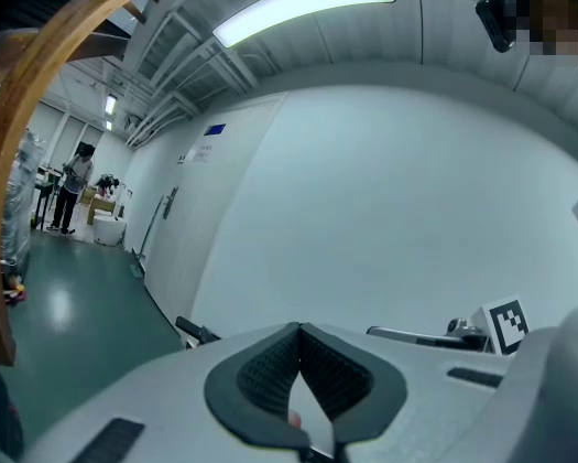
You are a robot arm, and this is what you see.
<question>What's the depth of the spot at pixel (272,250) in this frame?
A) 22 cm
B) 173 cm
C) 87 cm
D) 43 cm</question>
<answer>C)</answer>
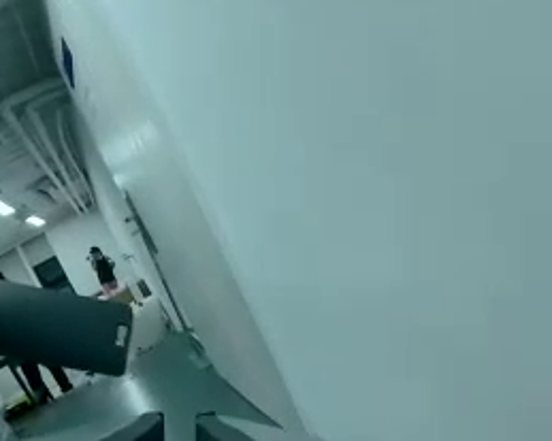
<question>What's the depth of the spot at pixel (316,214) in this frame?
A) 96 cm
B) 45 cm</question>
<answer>B)</answer>
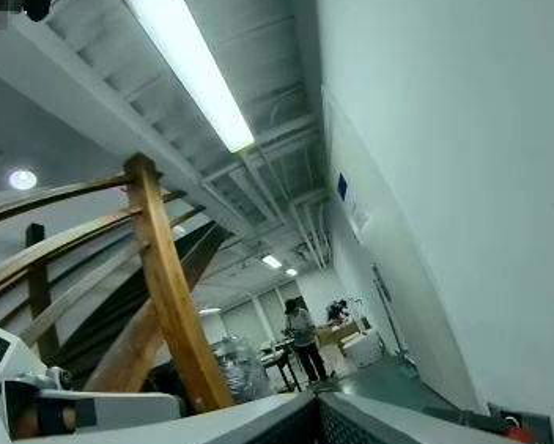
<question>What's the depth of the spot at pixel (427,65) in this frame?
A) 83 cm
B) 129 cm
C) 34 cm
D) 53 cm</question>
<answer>D)</answer>
